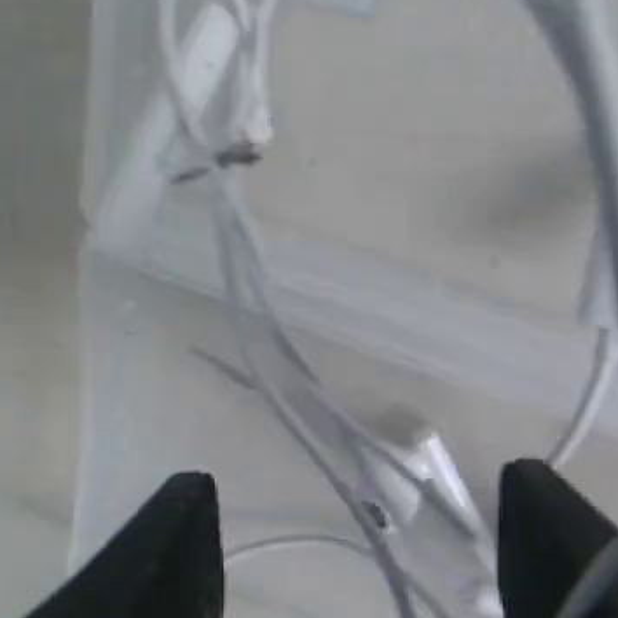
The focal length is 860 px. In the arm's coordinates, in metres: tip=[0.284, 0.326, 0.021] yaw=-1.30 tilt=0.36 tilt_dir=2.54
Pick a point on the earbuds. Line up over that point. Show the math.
Earbuds: at (418, 456)
Going straight down, the gripper lands at: (415, 359)
Offset right in the image ≈ 0.003 m
Offset up in the image ≈ -0.023 m
Image right, in the arm's axes = (cos(yaw), sin(yaw)) = (cos(-1.30), sin(-1.30)) = (0.267, -0.964)
Image up, in the arm's axes = (-sin(yaw), cos(yaw)) = (0.964, 0.267)
Move = offset right * image right + offset up * image up = 0.003 * (0.267, -0.964) + (-0.023) * (0.964, 0.267) = (-0.021, -0.009) m
New position = tip + move = (0.284, 0.326) + (-0.021, -0.009) = (0.263, 0.317) m
Length of the move = sqrt((-0.021)^2 + (-0.009)^2) = 0.023 m
Already lined up (within 0.02 m)? 0.023 >= 0.02, so no
